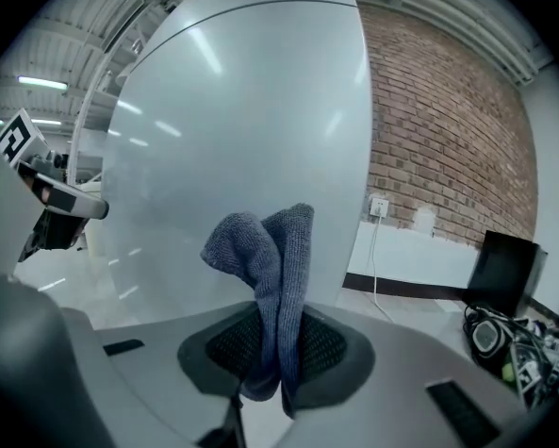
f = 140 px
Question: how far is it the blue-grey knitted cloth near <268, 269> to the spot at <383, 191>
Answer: Around 0.754 meters

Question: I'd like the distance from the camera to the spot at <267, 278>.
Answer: Around 0.081 meters

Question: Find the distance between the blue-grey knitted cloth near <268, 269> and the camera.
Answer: Around 0.082 meters

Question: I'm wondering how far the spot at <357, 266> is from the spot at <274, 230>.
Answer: Around 0.701 meters

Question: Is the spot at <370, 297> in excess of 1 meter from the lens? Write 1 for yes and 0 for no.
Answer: 0

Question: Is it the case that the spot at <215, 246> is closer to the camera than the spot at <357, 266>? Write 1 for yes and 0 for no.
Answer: 1

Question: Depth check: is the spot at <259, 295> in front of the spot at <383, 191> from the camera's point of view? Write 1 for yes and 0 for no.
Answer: 1

